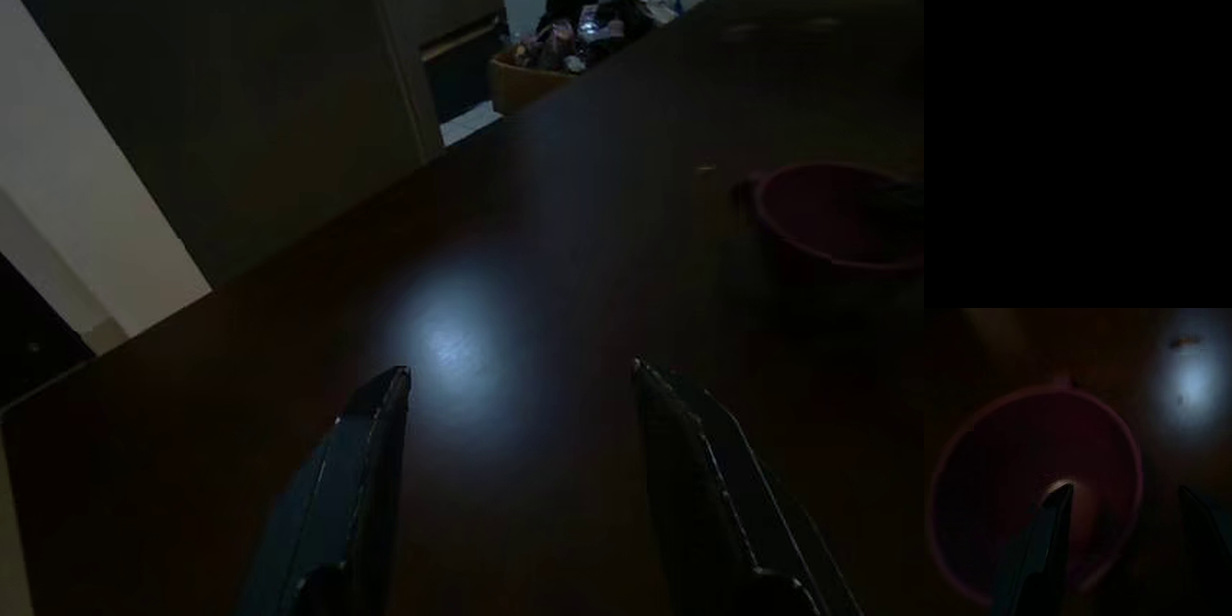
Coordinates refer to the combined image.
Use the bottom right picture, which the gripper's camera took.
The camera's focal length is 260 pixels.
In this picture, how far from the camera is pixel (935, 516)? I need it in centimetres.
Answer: Looks like 13.8 cm.
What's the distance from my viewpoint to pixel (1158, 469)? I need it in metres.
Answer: About 0.191 m.
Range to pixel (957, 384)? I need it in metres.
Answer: It's about 0.295 m away.
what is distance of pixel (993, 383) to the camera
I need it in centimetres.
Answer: Somewhere near 27.9 cm.
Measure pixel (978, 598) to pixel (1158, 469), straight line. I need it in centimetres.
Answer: I'd say 13.8 cm.
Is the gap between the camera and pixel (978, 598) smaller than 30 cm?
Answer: yep
